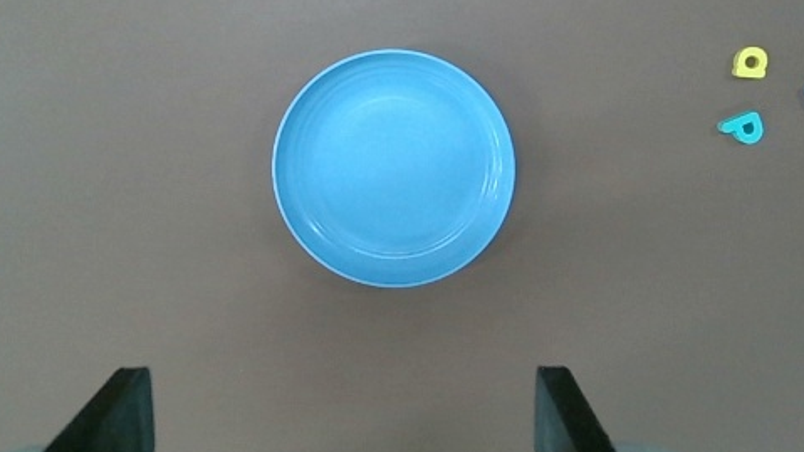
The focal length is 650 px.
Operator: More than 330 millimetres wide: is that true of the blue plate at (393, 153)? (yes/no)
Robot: No.
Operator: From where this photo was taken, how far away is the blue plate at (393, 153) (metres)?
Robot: Roughly 0.547 metres.
